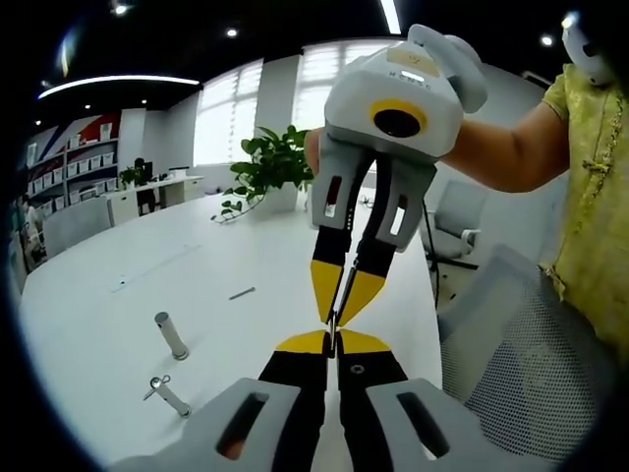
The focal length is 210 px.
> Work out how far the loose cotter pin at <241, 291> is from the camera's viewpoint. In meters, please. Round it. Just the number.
0.33
